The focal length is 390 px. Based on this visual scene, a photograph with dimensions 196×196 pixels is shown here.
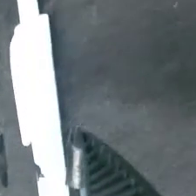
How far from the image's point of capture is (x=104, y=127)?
0.491 feet

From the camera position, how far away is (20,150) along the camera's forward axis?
154 mm

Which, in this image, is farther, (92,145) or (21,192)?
(21,192)

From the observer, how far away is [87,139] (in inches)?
4.95

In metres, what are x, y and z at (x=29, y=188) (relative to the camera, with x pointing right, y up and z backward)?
(-0.029, -0.039, -0.166)

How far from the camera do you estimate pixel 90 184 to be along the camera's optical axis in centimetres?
10.9

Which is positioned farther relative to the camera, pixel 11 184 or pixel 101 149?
pixel 11 184

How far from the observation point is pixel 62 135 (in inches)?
5.73

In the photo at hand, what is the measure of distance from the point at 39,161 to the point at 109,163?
3.7 centimetres

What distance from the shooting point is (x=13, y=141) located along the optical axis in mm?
152

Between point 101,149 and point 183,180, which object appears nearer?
point 101,149

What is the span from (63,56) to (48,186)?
5.1 cm

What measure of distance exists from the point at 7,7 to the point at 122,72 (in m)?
0.045

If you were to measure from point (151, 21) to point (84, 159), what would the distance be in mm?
48

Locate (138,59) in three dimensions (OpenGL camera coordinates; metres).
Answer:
(0.013, 0.013, -0.135)

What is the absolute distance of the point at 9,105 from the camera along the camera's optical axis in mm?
143

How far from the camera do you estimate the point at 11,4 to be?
123 millimetres
